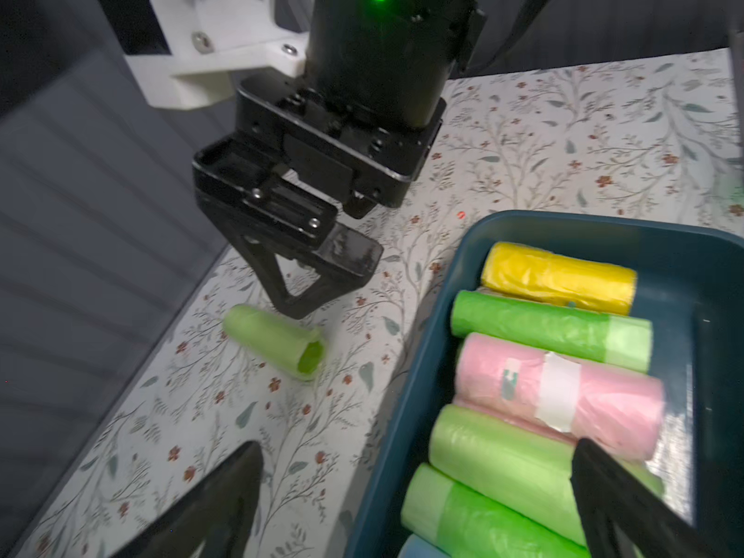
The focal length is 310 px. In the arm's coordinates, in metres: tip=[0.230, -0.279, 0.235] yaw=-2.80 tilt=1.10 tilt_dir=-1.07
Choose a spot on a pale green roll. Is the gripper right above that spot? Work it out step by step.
Pale green roll: pixel (515, 466)
Where the gripper would land: (479, 485)
Error right in the image ≈ 0.025 m
Error up in the image ≈ 0.009 m
Image right, in the arm's axes = (cos(yaw), sin(yaw)) = (cos(-2.80), sin(-2.80)) = (-0.942, -0.335)
Image up, in the arm's axes = (-sin(yaw), cos(yaw)) = (0.335, -0.942)
Move = error right · image right + error up · image up = 0.025 · (-0.942, -0.335) + 0.009 · (0.335, -0.942) = (-0.021, -0.017) m
Target = tip + move = (0.230, -0.279) + (-0.021, -0.017) = (0.209, -0.296) m
Length of the move = √((-0.021)² + (-0.017)²) = 0.027 m
Lined up (within 0.02 m)? 0.027 ≥ 0.02, so no
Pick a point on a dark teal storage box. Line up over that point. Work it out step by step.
Dark teal storage box: pixel (717, 297)
Where the gripper would land: (479, 485)
Error right in the image ≈ 0.214 m
Error up in the image ≈ 0.129 m
Image right, in the arm's axes = (cos(yaw), sin(yaw)) = (cos(-2.80), sin(-2.80)) = (-0.942, -0.335)
Image up, in the arm's axes = (-sin(yaw), cos(yaw)) = (0.335, -0.942)
Move = error right · image right + error up · image up = 0.214 · (-0.942, -0.335) + 0.129 · (0.335, -0.942) = (-0.158, -0.193) m
Target = tip + move = (0.230, -0.279) + (-0.158, -0.193) = (0.072, -0.472) m
Length of the move = √((-0.158)² + (-0.193)²) = 0.249 m
Lined up before the move (within 0.02 m)? 0.249 ≥ 0.02, so no
